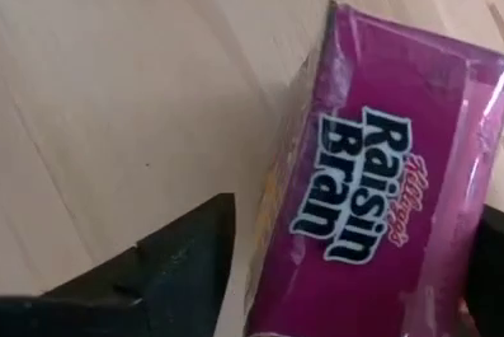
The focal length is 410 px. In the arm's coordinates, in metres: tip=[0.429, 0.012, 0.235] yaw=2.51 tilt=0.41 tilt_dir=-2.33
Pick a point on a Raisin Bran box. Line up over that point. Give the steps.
Raisin Bran box: at (378, 207)
Where the gripper would land: (343, 207)
Error right in the image ≈ 0.003 m
Error up in the image ≈ 0.004 m
Image right, in the arm's axes = (cos(yaw), sin(yaw)) = (cos(2.51), sin(2.51)) = (-0.807, 0.590)
Image up, in the arm's axes = (-sin(yaw), cos(yaw)) = (-0.590, -0.807)
Move = error right × image right + error up × image up = 0.003 × (-0.807, 0.590) + 0.004 × (-0.590, -0.807) = (-0.005, -0.001) m
New position = tip + move = (0.429, 0.012) + (-0.005, -0.001) = (0.424, 0.011) m
Distance to move = √((-0.005)² + (-0.001)²) = 0.005 m
Already lined up (within 0.02 m)? 0.005 < 0.02, so yes
